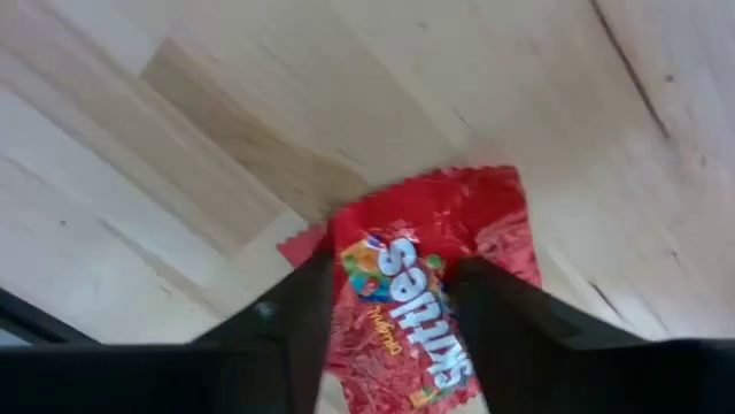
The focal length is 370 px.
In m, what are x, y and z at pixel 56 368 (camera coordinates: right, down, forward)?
(-0.028, 0.015, 0.034)

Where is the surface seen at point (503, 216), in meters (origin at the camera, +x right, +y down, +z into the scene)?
(0.038, 0.003, 0.102)

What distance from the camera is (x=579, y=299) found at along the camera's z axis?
0.118 meters

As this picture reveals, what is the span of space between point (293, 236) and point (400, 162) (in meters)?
0.038

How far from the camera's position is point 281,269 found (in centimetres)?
11.5

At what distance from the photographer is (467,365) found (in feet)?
0.364

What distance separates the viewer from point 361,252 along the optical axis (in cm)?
10.4

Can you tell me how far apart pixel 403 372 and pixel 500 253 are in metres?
0.046

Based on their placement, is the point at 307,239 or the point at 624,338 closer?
the point at 624,338

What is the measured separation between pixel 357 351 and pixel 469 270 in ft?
0.141

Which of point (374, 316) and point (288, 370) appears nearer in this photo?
point (288, 370)

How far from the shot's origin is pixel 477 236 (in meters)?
0.103

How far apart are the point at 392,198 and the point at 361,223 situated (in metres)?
0.011

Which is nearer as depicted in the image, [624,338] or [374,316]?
[624,338]

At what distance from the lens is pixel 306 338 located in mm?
69

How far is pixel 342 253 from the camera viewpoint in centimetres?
10.5

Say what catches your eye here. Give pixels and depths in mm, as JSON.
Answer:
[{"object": "red candy", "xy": [431, 301], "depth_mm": 106}]

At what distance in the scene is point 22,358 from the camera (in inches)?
1.33
